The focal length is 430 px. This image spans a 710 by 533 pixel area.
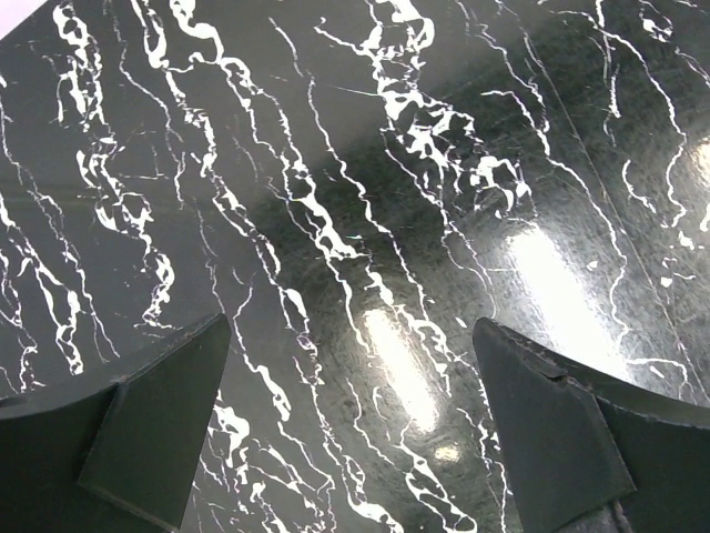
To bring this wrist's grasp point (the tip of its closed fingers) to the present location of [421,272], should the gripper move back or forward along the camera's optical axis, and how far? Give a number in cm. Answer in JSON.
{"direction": "forward", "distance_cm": 18.6}

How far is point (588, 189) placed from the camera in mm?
304

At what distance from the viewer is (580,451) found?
8.2 centimetres

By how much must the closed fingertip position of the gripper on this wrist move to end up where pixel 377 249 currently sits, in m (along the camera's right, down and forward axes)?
(0.018, -0.036, 0.191)

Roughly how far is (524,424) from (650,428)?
0.161 ft

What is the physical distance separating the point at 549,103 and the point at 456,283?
14.4cm

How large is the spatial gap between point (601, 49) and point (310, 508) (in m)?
0.424

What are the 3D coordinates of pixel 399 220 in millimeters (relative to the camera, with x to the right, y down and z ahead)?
(33, -39, 335)

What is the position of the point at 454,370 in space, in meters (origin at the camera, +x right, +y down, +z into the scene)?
(0.076, 0.078, 0.338)

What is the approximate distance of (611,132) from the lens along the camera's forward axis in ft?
0.973

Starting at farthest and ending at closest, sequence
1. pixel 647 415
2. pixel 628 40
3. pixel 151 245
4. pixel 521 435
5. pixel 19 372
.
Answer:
pixel 19 372, pixel 151 245, pixel 628 40, pixel 521 435, pixel 647 415

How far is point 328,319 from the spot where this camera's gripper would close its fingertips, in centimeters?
20.8

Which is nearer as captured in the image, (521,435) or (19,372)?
(521,435)

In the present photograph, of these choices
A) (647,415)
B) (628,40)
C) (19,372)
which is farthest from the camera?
(19,372)

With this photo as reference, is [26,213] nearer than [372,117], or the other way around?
[372,117]

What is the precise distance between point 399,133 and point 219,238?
6.82 inches

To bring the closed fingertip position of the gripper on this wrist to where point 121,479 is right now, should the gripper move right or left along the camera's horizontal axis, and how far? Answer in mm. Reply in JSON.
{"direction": "left", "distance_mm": 44}

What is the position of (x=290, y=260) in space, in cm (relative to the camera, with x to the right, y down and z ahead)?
(-5.5, -0.8, 35.7)

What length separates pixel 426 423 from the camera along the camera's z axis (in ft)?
1.138

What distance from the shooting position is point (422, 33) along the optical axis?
0.317 meters

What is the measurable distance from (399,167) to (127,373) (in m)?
0.272

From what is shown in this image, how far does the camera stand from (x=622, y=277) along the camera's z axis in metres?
0.305

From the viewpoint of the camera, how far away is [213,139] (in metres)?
0.361

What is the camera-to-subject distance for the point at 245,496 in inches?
15.35

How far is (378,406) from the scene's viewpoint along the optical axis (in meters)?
0.354

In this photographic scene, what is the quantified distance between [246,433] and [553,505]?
33.5cm
